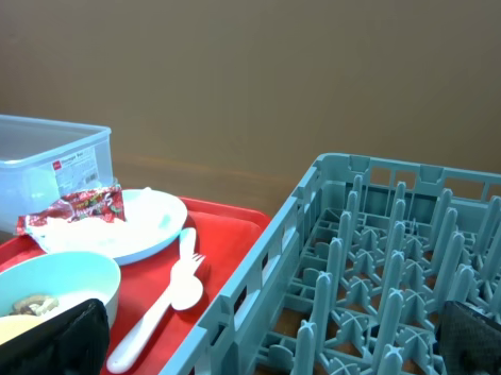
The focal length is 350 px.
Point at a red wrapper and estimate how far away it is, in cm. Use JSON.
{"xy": [98, 202], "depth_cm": 44.4}
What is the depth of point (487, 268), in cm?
37.4
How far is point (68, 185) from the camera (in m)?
0.50
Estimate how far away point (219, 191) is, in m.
0.60
